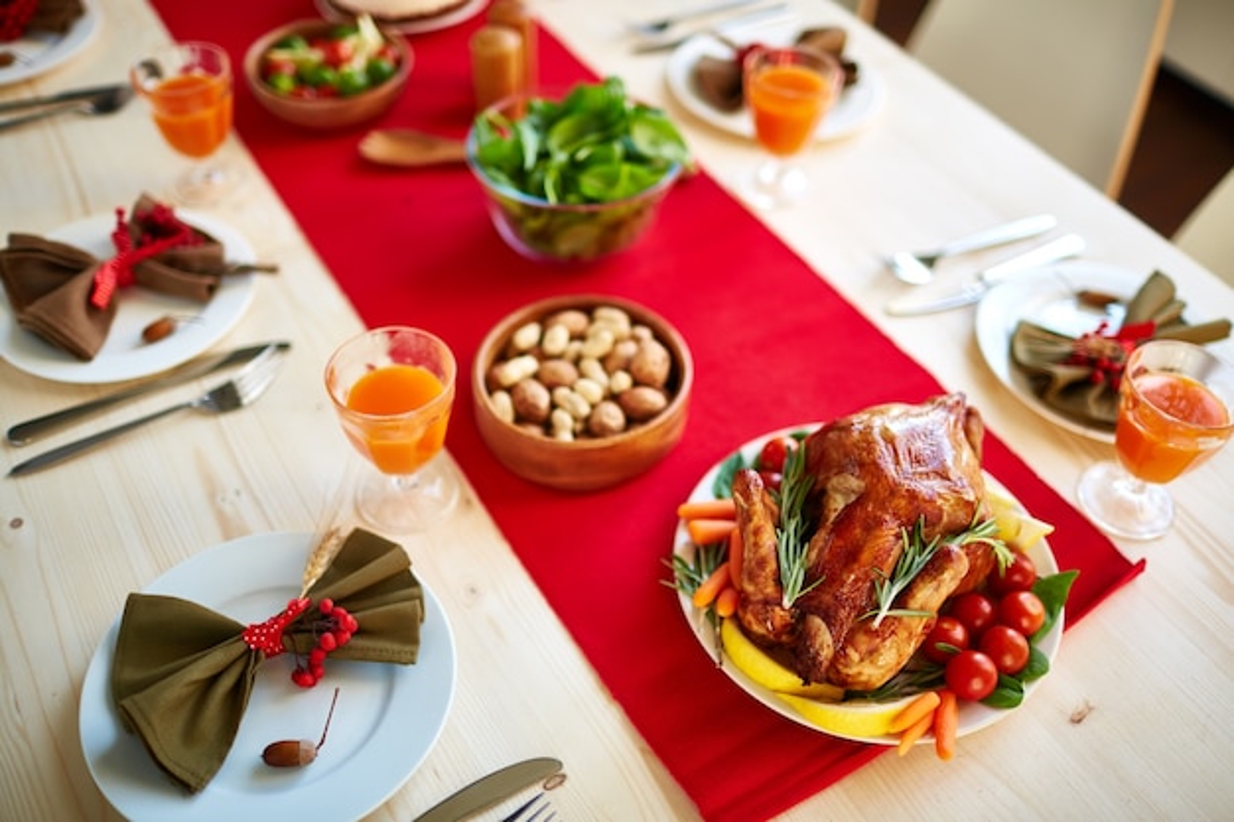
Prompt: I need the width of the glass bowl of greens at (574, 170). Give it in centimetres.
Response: 17.6 centimeters

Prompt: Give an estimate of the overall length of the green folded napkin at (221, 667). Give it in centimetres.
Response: 20.1 centimeters

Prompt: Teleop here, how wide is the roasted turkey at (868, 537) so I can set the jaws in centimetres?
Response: 15.0 centimeters

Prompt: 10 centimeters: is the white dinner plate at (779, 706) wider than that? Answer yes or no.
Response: Yes

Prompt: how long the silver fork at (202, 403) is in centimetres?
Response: 22.2 centimeters

